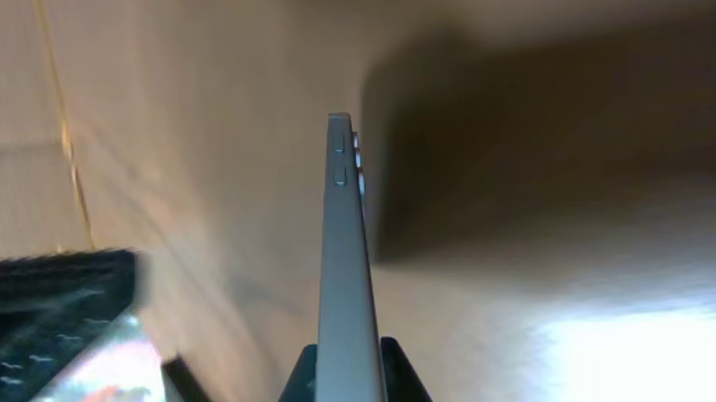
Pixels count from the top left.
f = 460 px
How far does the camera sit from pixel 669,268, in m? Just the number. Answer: 0.099
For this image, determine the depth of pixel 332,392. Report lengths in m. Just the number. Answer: 0.061
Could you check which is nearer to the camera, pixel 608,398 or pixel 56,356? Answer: pixel 56,356
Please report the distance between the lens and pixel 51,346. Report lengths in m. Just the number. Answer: 0.096
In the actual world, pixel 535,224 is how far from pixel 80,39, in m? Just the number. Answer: 0.491
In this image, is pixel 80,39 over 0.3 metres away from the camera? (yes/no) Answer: yes
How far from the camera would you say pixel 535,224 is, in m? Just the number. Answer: 0.120
